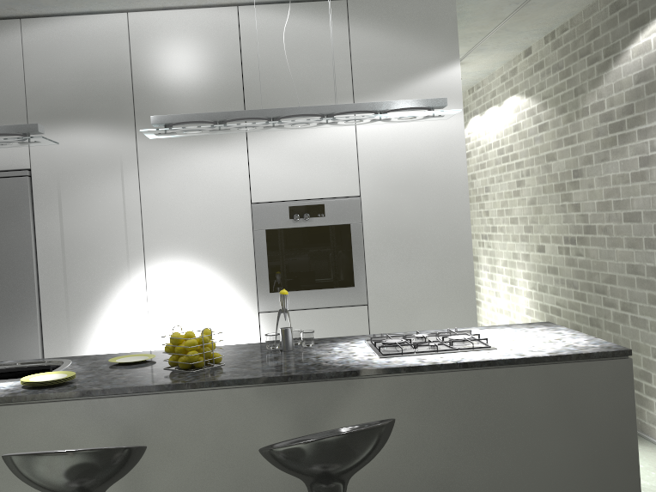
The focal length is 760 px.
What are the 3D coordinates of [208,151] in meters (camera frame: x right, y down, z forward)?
(-0.76, -0.60, 4.80)

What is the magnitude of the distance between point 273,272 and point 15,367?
1.72 m

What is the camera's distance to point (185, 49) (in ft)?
15.7

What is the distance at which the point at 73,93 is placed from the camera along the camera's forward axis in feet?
15.5

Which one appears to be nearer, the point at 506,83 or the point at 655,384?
the point at 655,384

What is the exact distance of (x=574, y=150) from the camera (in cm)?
598

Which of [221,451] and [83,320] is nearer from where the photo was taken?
[221,451]

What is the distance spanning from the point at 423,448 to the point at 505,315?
5.26 metres

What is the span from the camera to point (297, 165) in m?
4.85

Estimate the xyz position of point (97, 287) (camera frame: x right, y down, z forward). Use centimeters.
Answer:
(-146, 26, 477)

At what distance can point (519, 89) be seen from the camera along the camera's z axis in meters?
7.09

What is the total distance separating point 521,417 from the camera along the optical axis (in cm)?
305

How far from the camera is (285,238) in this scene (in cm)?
485

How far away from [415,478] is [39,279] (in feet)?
9.36

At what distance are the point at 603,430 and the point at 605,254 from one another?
2.73m

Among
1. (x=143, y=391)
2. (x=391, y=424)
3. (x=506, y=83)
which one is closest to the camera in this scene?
(x=391, y=424)

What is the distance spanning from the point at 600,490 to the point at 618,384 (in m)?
0.43

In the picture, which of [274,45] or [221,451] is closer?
[221,451]

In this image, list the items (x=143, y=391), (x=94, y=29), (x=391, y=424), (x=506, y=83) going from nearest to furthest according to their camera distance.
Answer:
1. (x=391, y=424)
2. (x=143, y=391)
3. (x=94, y=29)
4. (x=506, y=83)

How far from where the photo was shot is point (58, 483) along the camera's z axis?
2318 mm

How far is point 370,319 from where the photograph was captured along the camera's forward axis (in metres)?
4.91

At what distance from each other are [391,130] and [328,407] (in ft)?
7.82

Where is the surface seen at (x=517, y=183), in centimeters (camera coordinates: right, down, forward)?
(181, -60, 737)
